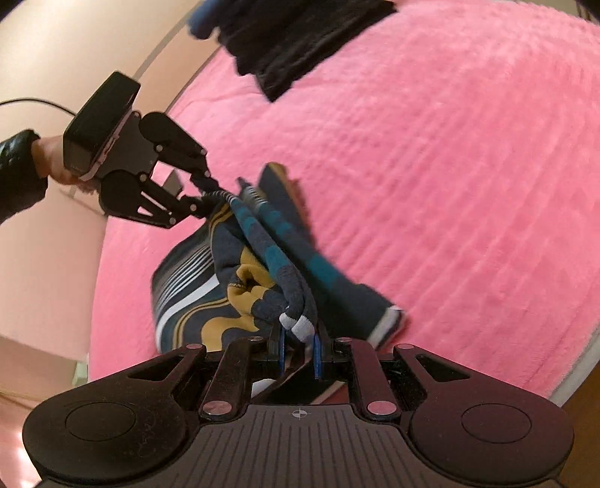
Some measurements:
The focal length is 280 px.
| the point at 488,341 observed depth | 14.9 centimeters |
| depth to the point at 477,241 | 17.6 centimeters |
| true distance the point at 464,179 to the point at 121,197 | 33.4 centimeters |
| the point at 403,274 vs the point at 241,26 farther | The point at 241,26 |
| depth offset the point at 246,26 relative to the point at 464,179 | 18.8 centimeters |
